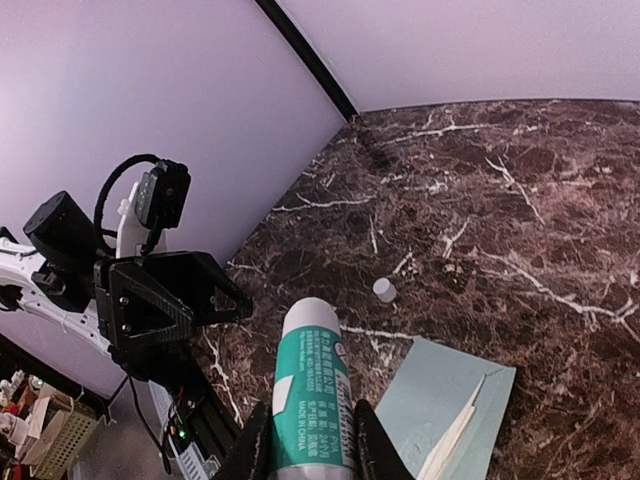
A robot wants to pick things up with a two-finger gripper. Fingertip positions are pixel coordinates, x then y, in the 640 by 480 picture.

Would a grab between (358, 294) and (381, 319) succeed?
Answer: No

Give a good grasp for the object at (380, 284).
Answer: [[373, 303], [399, 282]]

